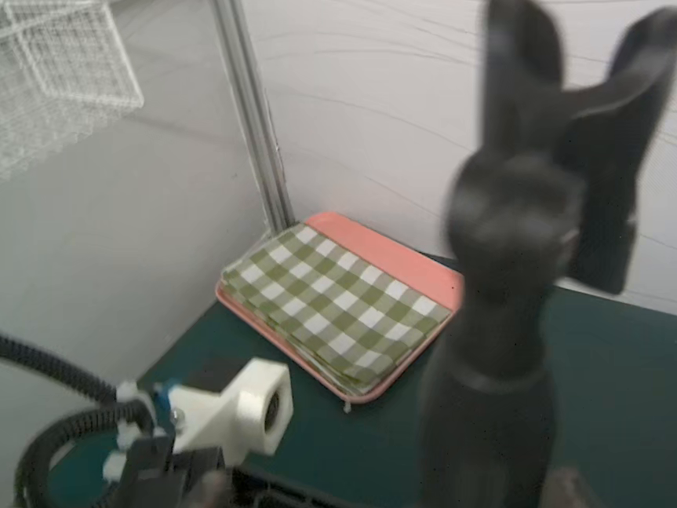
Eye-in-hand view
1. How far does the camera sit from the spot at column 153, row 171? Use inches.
27.0 inches.
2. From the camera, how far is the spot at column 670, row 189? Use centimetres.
53.1 centimetres.
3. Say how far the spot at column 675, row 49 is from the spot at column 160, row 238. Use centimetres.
70.0 centimetres.
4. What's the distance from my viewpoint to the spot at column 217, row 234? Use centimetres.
79.9 centimetres.
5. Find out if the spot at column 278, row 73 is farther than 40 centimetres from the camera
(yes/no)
Yes.
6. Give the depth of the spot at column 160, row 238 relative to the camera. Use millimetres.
717 millimetres.
